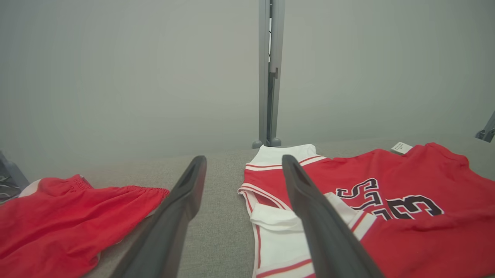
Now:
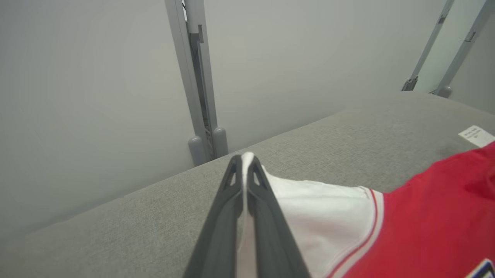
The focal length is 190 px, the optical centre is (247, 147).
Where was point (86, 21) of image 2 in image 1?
[215, 63]
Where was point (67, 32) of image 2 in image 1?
[205, 67]
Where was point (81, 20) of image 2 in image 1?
[213, 62]
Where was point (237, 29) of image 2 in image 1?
[301, 71]
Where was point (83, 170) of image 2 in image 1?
[187, 147]
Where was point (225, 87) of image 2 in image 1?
[287, 109]
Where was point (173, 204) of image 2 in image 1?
[241, 159]
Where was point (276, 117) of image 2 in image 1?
[326, 140]
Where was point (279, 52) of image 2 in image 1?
[333, 89]
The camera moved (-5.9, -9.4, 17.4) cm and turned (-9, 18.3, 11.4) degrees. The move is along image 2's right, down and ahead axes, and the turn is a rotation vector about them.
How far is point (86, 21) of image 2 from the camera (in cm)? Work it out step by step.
Same point in image 1: (215, 63)
Lens distortion: too large to triangulate
Depth ≈ 30.8 cm
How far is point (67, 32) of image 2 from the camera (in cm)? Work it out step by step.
Same point in image 1: (205, 67)
Lens distortion: too large to triangulate
Depth ≈ 30.3 cm
